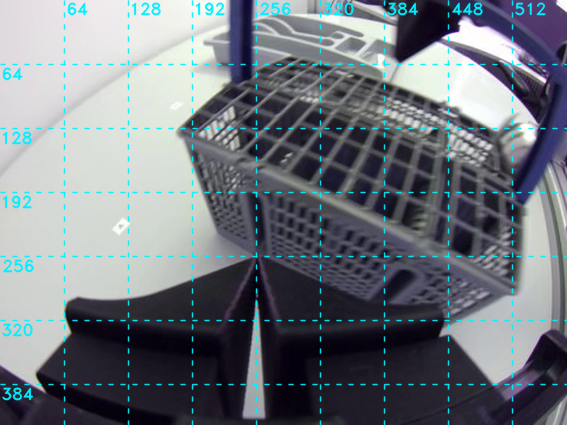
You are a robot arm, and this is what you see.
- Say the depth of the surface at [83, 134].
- 35.2 centimetres
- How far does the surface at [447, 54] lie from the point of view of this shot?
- 61.4 centimetres
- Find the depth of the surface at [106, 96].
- 42.8 centimetres
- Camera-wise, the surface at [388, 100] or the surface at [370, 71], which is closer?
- The surface at [388, 100]
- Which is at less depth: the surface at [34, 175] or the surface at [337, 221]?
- The surface at [337, 221]
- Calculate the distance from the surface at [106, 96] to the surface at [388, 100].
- 53.5 centimetres
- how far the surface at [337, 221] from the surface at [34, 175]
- 46.5 centimetres
